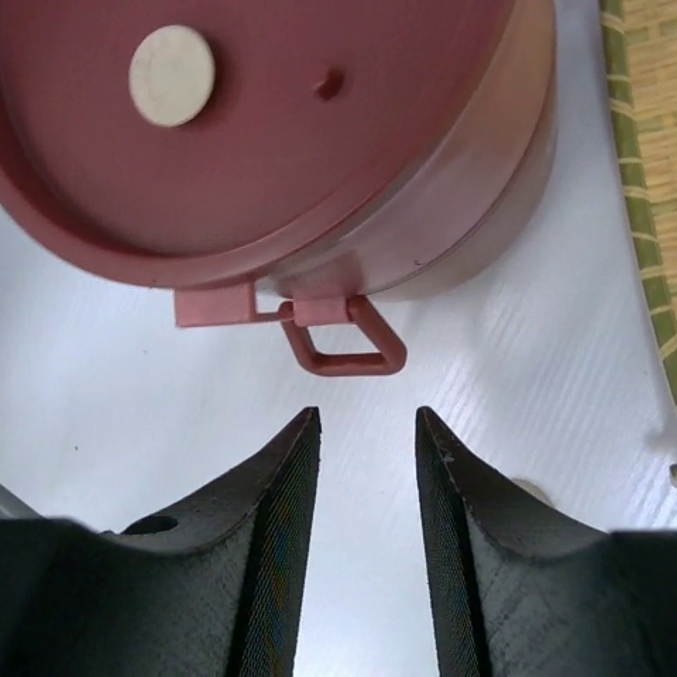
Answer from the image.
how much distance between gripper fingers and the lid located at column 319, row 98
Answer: 80 millimeters
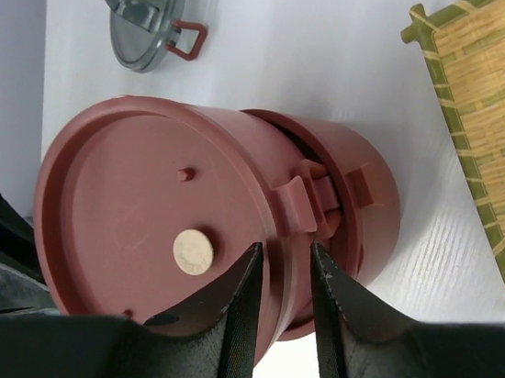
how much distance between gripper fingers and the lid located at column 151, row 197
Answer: 74 millimeters
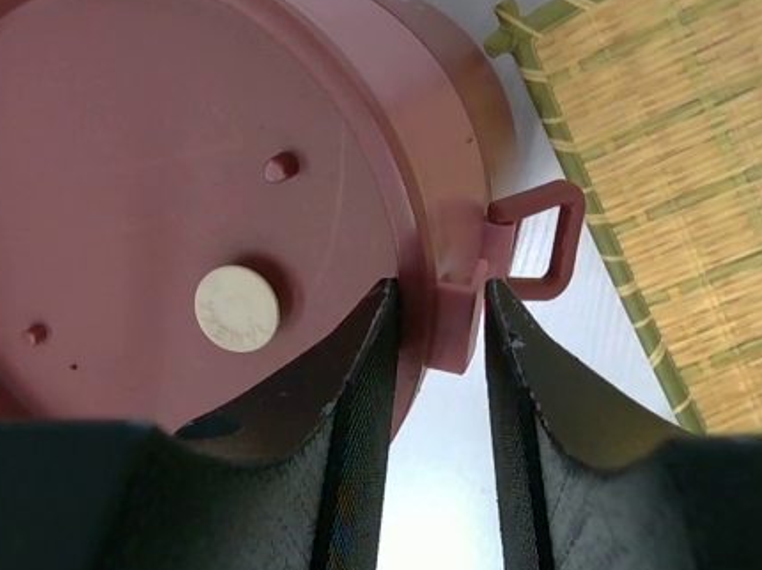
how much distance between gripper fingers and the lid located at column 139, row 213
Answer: 76 millimeters
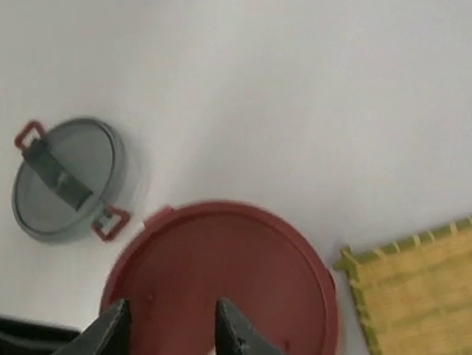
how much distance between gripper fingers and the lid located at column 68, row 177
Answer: 363 millimeters
